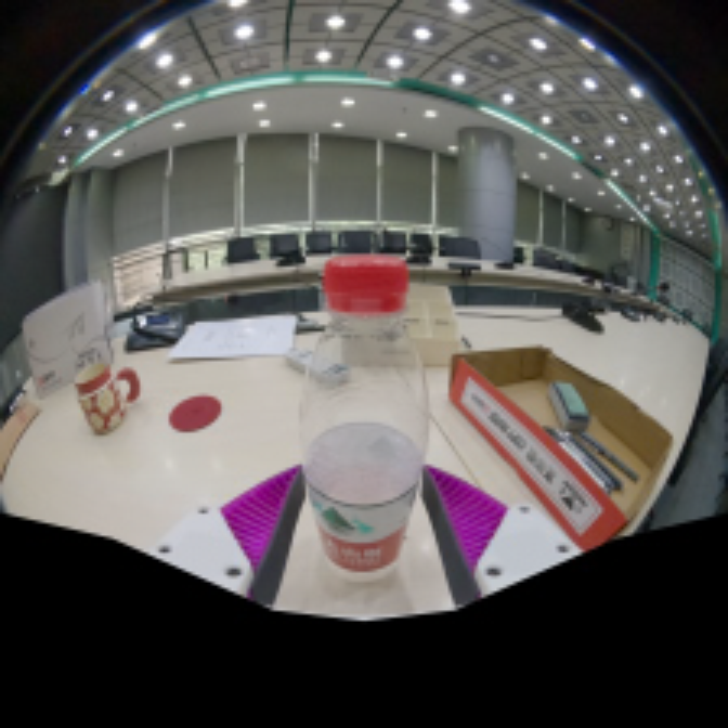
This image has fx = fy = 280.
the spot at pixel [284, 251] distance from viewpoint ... 4.469 m
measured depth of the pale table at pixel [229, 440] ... 0.325 m
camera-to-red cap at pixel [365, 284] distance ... 0.095 m
